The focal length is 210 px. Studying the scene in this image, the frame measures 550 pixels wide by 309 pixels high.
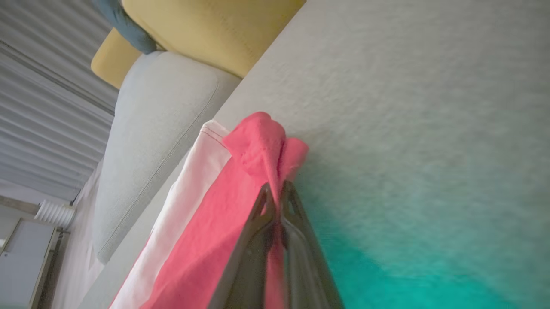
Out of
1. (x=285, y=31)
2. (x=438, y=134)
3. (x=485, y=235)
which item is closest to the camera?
(x=485, y=235)

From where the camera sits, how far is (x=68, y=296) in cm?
152.7

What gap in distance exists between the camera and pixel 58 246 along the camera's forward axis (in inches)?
97.79

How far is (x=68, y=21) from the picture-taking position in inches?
91.08

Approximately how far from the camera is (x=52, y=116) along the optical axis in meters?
2.612

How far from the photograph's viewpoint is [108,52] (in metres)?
2.020

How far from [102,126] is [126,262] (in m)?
3.590

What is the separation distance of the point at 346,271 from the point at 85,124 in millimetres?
3856

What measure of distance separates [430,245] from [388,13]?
16.8 centimetres

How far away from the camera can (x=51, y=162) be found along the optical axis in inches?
111.33

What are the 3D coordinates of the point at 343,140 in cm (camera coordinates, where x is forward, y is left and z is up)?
(12.9, -4.2, 1.9)

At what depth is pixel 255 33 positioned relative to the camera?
371mm

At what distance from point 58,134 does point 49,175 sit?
2.105 ft

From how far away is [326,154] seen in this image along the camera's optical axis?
13.2 centimetres

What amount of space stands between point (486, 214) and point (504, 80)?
6.5 cm

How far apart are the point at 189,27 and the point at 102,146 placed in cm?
348.8

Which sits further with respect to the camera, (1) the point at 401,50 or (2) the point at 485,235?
(1) the point at 401,50

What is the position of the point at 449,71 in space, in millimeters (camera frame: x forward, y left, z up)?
(108, -92, 53)

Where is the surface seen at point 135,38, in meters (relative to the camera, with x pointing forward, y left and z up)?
(1.315, 0.895, 0.848)

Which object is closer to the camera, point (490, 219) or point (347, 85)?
point (490, 219)

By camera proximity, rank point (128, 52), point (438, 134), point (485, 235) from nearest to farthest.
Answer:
point (485, 235)
point (438, 134)
point (128, 52)

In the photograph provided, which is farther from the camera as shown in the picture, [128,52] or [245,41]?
[128,52]

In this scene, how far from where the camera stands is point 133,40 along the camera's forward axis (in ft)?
4.370
